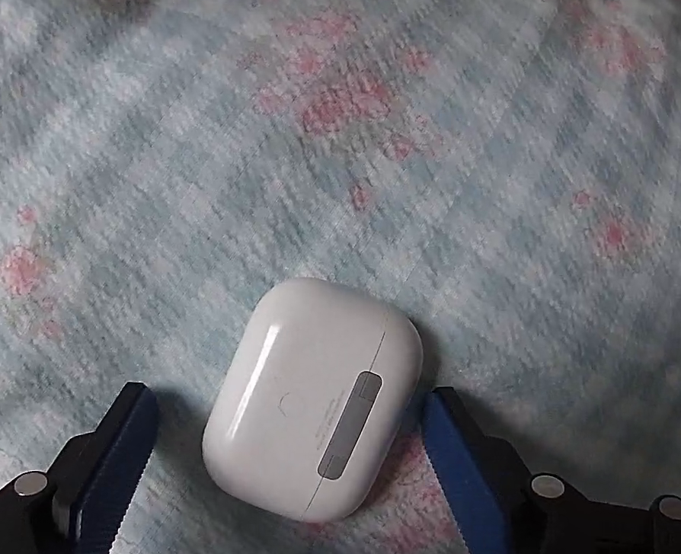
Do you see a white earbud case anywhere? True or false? True
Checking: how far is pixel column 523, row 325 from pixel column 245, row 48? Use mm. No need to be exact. About 116 mm
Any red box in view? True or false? False
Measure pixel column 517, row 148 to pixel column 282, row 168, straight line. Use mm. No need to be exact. About 72 mm
